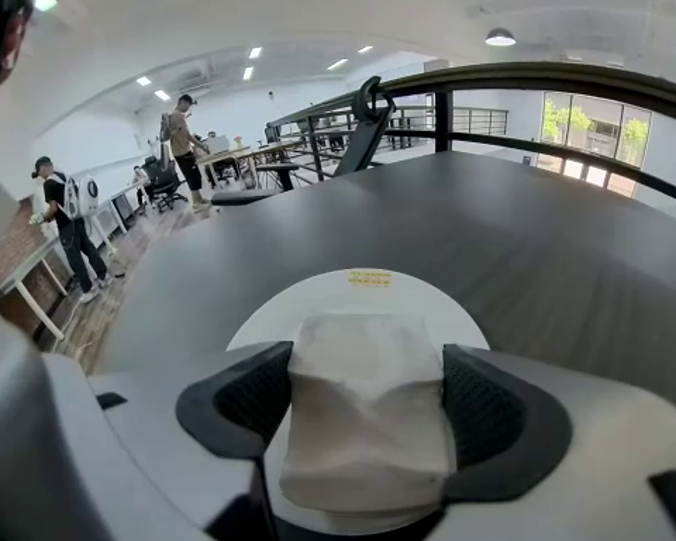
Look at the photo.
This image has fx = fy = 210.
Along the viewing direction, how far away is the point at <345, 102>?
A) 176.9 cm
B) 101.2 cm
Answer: B) 101.2 cm
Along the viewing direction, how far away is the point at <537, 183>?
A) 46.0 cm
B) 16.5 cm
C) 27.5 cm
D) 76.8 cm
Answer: C) 27.5 cm
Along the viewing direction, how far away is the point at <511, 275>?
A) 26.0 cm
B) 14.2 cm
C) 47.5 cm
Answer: B) 14.2 cm
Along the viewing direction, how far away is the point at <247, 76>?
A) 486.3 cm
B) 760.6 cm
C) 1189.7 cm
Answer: A) 486.3 cm
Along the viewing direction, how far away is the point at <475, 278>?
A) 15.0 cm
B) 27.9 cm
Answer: A) 15.0 cm
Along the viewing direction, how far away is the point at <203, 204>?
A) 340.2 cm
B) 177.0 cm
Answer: A) 340.2 cm
